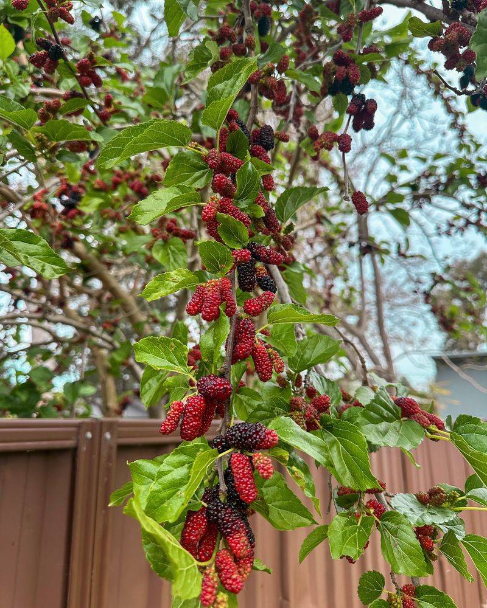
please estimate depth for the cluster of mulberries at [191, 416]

~30.1 cm.

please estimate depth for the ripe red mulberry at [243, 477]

~27.2 cm.

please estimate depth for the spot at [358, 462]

~32.5 cm.

